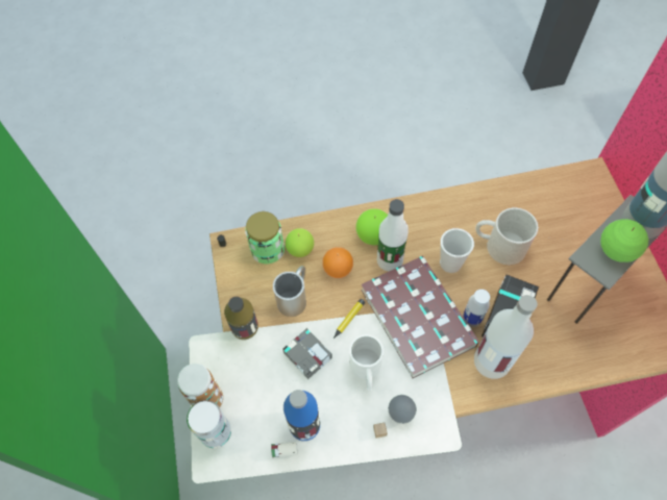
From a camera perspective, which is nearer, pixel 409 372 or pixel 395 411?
pixel 395 411

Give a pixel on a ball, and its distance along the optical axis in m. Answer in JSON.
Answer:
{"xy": [402, 408], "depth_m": 1.250}

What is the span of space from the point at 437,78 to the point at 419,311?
151.7cm

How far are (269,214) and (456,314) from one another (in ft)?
1.502

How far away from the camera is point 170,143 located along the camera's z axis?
8.178 feet

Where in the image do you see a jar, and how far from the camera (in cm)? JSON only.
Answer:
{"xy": [199, 384], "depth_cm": 118.9}

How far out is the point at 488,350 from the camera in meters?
1.240

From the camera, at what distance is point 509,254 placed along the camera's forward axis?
141.8cm

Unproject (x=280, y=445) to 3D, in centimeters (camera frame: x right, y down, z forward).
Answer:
(-10.3, 38.3, 125.1)

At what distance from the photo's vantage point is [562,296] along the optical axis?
1.419 metres

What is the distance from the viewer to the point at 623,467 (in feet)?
6.201

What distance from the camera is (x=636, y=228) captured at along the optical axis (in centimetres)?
116.9

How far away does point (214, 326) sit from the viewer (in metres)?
2.122

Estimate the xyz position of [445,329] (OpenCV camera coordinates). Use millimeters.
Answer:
(235, 168, 1355)

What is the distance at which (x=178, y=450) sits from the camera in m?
1.931

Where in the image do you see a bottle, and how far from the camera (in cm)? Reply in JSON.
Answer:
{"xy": [241, 318], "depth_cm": 129.8}

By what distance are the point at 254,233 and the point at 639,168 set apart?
0.866m

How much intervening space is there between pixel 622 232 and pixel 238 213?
1.457 meters

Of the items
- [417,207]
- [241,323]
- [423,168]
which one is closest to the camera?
[241,323]

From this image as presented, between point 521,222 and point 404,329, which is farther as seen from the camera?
point 521,222
